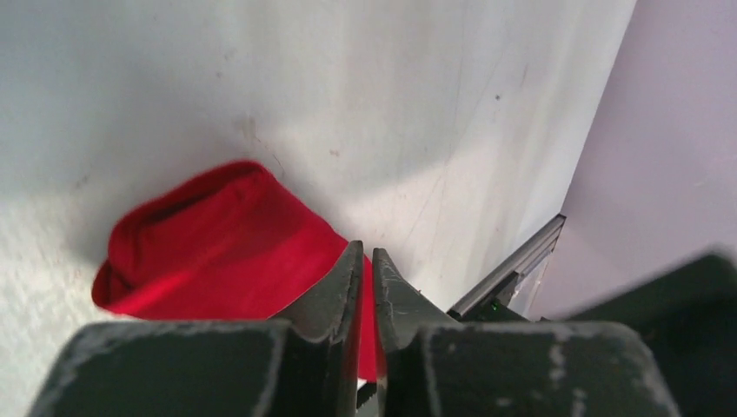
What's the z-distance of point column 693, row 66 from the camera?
52.2 cm
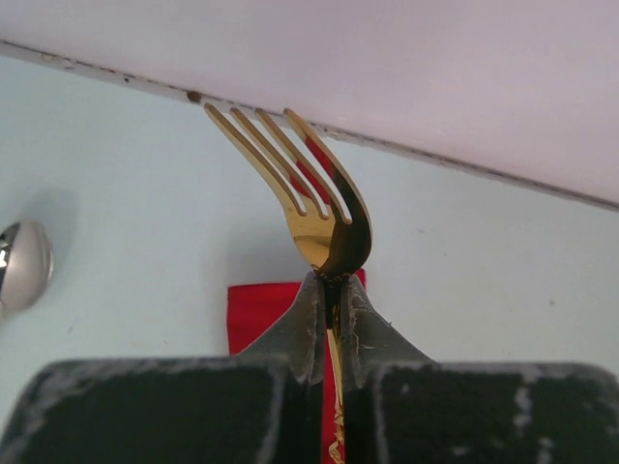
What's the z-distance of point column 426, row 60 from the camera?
22.3 cm
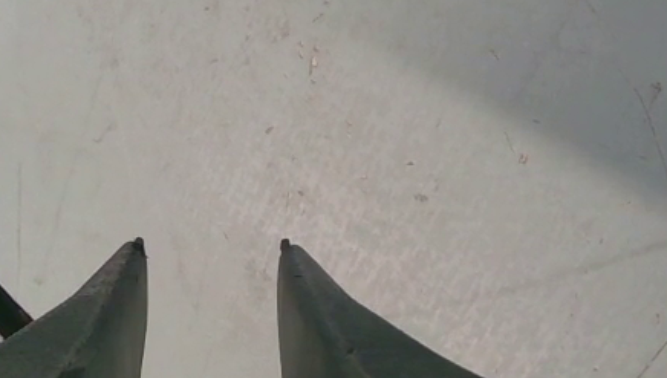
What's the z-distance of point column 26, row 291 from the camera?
32.5 cm
